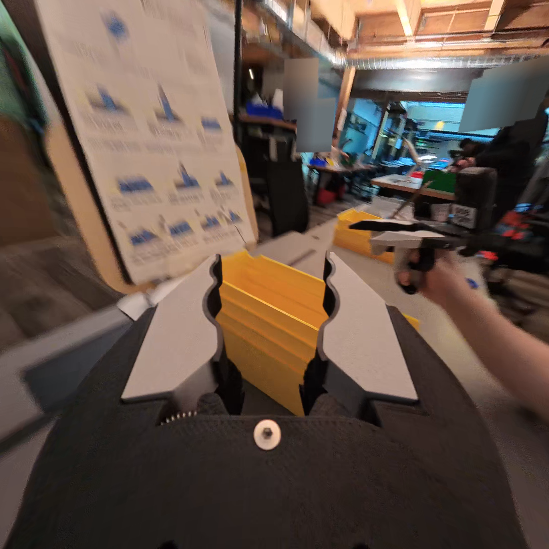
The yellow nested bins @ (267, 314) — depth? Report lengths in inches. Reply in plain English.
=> The yellow nested bins @ (267, 314) is at a depth of 11.2 inches.
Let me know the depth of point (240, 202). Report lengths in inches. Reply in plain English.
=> Point (240, 202) appears at a camera distance of 20.2 inches.
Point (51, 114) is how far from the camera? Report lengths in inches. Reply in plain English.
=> In camera coordinates, point (51, 114) has a depth of 105.3 inches.
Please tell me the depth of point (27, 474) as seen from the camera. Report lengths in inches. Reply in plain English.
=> Relative to the camera, point (27, 474) sits at a depth of 10.0 inches.
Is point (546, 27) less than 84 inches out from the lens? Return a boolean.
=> False
